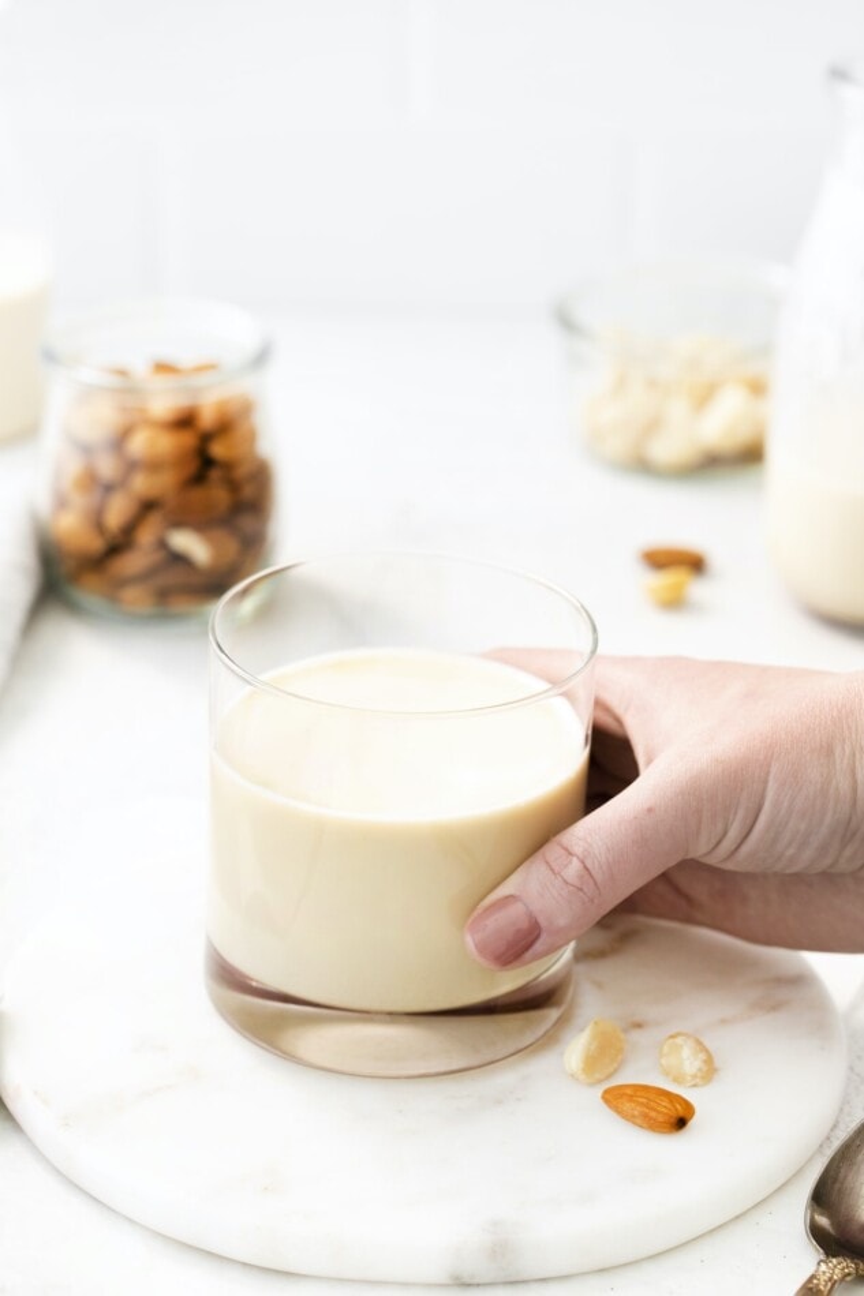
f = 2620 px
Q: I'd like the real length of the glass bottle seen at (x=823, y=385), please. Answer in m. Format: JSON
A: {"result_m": 0.165}
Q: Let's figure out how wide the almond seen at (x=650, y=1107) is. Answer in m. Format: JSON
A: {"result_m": 0.010}
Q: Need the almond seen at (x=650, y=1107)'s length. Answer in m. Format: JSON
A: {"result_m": 0.021}
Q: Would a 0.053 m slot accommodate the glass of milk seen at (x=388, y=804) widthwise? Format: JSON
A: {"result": false}
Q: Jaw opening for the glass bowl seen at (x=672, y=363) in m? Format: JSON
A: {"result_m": 0.082}
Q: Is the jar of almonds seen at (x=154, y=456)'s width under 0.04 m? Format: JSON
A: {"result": false}
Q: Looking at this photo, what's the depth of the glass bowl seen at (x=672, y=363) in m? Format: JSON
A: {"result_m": 0.894}
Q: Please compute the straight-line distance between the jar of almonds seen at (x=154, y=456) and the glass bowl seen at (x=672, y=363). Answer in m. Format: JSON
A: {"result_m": 0.216}
